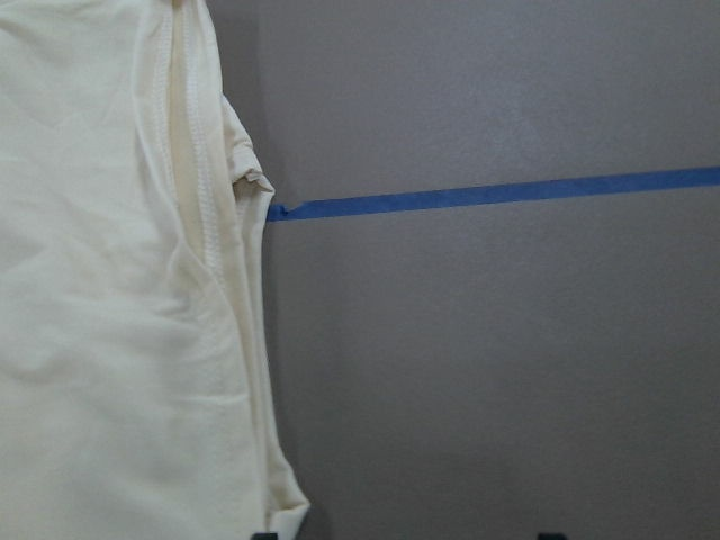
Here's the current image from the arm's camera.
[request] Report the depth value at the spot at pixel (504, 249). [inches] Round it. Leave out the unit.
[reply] 10
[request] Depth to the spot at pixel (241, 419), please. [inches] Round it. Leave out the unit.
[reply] 9
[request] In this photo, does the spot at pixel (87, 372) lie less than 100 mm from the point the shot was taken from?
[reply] No
